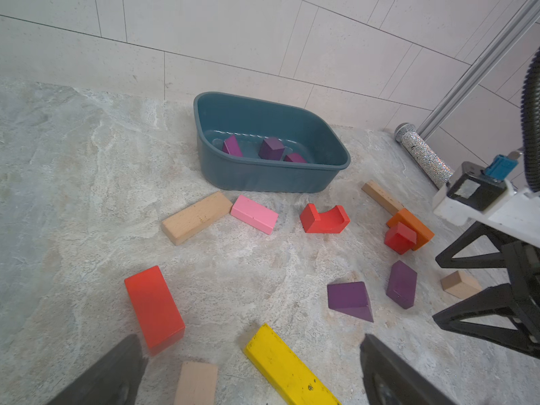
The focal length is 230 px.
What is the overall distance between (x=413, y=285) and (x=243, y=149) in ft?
1.088

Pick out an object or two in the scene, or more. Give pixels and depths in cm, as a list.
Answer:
- storage bin [253,174]: 32.1 cm
- red block [155,309]: 18.7 cm
- yellow bar [288,368]: 20.4 cm

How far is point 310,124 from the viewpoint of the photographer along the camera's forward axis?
47.3cm

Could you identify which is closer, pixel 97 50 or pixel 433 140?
pixel 97 50

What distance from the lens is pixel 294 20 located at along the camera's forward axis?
450 mm

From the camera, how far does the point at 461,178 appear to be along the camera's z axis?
9.12 inches

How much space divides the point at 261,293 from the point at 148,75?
16.36 inches

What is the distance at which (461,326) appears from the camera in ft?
0.824

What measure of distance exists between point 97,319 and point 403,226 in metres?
0.414

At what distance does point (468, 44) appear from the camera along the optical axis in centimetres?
61.6

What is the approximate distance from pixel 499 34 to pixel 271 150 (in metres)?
0.708

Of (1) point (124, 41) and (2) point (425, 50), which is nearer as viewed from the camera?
(1) point (124, 41)

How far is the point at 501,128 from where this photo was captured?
0.673 metres

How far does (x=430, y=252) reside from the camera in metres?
0.408

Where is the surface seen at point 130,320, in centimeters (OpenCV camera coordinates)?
(-12.5, 9.9, 19.2)

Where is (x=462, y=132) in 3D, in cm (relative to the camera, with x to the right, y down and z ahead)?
(59.4, -20.3, 74.8)

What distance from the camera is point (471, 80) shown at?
0.691 meters
